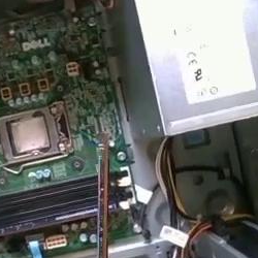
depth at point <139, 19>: 26.1 centimeters.
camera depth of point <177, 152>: 41.3 centimeters.
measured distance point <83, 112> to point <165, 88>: 15.1 centimeters.
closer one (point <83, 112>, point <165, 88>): Point <165, 88>.
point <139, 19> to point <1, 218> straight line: 22.8 centimeters.
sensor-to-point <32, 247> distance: 36.2 centimeters.
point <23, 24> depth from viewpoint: 39.3 centimeters.
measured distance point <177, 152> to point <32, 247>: 16.8 centimeters.
